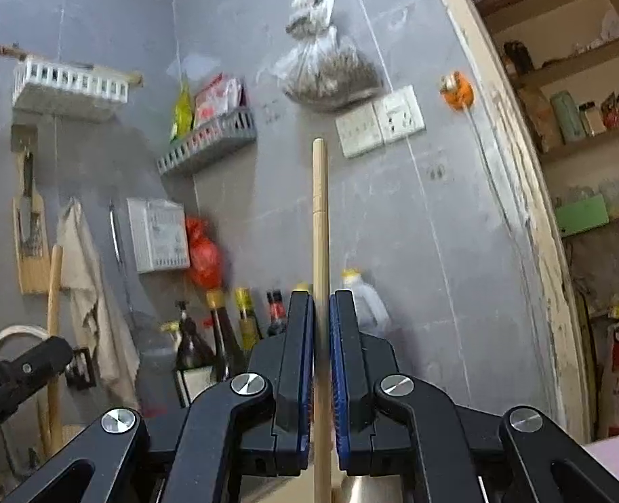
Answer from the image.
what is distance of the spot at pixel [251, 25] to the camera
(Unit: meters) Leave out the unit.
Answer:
0.920
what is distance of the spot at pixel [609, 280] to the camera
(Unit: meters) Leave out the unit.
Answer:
1.548
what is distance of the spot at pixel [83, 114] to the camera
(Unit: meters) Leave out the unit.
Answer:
0.796
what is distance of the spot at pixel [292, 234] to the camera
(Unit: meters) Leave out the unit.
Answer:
0.885
